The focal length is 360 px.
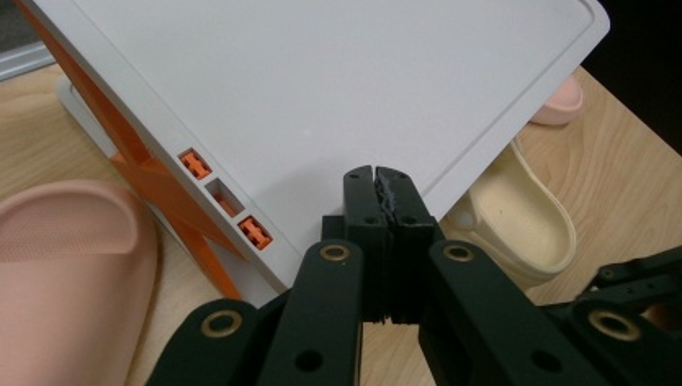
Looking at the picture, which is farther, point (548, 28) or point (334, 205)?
point (548, 28)

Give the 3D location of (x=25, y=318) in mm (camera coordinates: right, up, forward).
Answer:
(-144, -57, 160)

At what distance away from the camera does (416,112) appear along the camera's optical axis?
0.449 feet

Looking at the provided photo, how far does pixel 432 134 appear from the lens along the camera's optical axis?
0.134 meters

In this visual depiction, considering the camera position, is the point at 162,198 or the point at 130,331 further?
the point at 130,331

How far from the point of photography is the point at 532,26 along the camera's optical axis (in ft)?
0.588

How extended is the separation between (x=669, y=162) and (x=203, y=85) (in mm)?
576

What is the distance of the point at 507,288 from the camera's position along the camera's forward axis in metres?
0.062

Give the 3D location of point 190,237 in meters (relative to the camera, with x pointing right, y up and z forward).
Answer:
(-0.085, -0.026, 0.200)

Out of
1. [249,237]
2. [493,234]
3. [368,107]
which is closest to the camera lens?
[249,237]

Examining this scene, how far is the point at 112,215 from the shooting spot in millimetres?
221

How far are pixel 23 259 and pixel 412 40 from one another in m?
0.256

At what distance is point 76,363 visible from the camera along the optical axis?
163 millimetres

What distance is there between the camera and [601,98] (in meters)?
0.471

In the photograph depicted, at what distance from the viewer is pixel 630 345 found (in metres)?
0.051

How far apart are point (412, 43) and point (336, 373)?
139 millimetres

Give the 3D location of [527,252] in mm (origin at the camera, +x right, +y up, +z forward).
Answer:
(134, -43, 255)

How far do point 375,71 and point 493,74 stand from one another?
0.187 ft

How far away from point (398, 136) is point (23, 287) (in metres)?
0.192

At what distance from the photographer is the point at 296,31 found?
13.5 cm

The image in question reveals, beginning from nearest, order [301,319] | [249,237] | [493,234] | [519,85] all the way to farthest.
[301,319] → [249,237] → [519,85] → [493,234]

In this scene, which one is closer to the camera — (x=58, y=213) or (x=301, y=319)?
(x=301, y=319)

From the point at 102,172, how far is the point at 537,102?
0.939 ft
